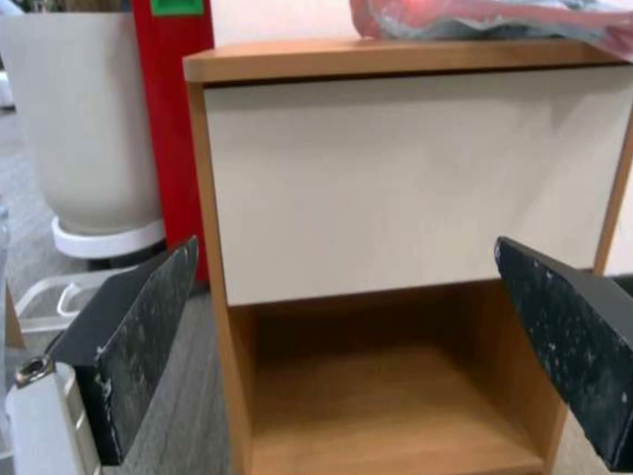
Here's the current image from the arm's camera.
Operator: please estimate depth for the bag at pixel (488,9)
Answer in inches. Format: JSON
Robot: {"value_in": 10.0}
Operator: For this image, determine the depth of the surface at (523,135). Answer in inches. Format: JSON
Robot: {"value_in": 11.8}
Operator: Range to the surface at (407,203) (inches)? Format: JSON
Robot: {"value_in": 12.2}
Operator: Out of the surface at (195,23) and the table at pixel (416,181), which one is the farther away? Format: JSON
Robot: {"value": "surface at (195,23)"}
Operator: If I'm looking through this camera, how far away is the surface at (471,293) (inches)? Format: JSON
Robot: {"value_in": 24.4}
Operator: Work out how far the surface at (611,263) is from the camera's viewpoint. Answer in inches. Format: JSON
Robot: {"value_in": 31.3}
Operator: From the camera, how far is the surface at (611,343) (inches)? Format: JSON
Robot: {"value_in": 3.0}
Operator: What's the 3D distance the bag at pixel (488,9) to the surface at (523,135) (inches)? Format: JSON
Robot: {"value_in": 3.5}
